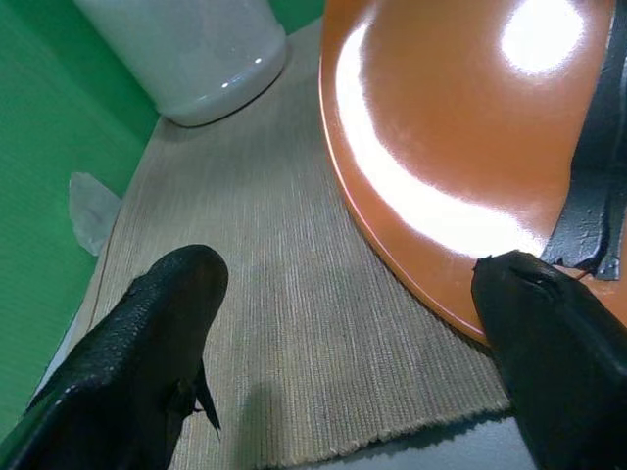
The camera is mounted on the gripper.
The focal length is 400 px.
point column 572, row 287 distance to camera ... 3in
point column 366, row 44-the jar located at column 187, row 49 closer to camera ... point column 366, row 44
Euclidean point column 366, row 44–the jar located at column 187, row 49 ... 5in
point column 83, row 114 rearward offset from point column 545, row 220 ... 5in
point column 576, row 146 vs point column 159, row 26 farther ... point column 159, row 26
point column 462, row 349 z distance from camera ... 4in
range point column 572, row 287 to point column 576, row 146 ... 3in
